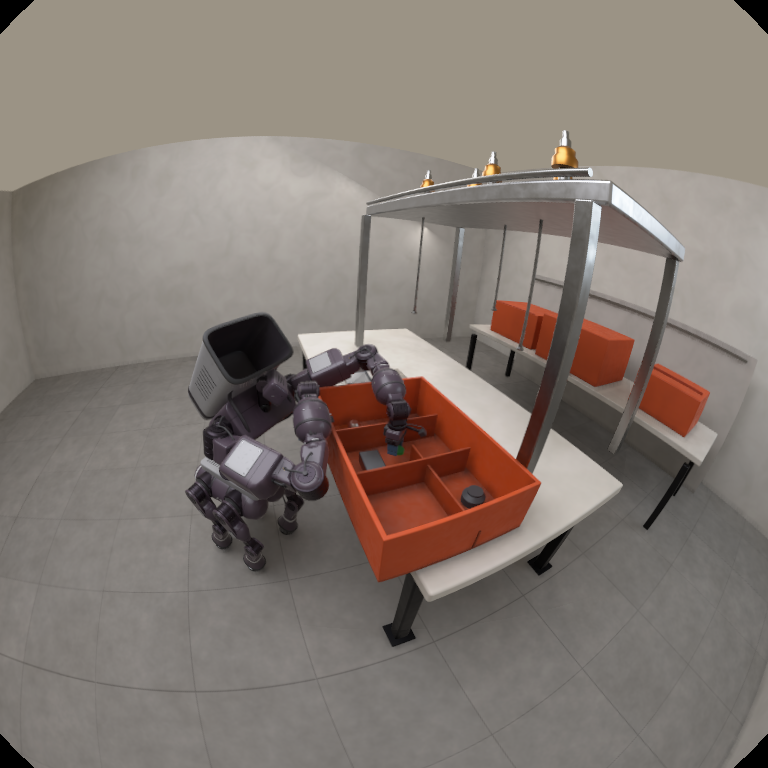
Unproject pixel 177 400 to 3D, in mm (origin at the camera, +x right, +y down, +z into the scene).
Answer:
(-2338, 187, 3011)

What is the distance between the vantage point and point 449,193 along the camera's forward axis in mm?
1204

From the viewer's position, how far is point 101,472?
182.2 centimetres

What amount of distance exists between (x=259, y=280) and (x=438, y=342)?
10.411 feet

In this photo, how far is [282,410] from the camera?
118.5 centimetres

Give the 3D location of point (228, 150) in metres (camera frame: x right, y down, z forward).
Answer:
(-2.144, -3.219, 3.094)

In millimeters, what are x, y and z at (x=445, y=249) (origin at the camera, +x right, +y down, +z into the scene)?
(1066, -2331, 5015)

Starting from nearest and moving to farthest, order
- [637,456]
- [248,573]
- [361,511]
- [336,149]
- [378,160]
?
[361,511]
[248,573]
[637,456]
[336,149]
[378,160]

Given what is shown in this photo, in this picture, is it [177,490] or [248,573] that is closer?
[248,573]

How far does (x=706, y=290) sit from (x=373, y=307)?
4.720 meters

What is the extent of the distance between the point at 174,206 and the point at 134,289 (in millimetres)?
1321

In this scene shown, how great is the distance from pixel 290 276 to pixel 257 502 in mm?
3758

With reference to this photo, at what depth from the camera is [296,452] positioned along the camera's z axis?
2.486 m

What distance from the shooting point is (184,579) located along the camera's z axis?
128.4 cm

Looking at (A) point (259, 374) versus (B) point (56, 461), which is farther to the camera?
(B) point (56, 461)

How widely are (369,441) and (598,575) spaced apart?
1774mm

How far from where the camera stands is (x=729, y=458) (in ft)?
5.775

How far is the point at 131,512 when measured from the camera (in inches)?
62.48

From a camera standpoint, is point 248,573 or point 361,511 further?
point 248,573

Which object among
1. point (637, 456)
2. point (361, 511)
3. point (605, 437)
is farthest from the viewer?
point (605, 437)

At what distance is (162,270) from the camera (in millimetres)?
3470

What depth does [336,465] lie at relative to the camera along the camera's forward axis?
1.063 meters

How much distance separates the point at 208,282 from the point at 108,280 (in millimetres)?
1659
